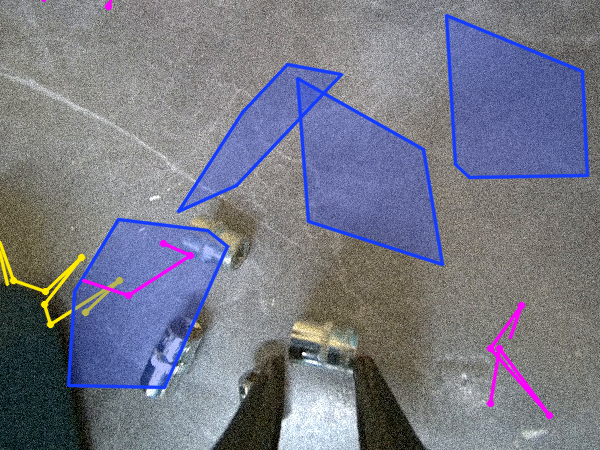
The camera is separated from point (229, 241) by 10.7 cm.
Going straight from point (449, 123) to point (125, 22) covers 17.2 cm.
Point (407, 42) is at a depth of 10.2 cm.
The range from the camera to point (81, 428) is 14.6 cm.
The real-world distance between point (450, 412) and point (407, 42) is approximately 13.9 cm.
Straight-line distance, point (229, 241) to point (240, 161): 3.8 cm.
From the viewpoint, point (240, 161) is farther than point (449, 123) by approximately 2.4 cm.
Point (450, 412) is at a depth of 9.6 cm.
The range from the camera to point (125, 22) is 14.2 cm.
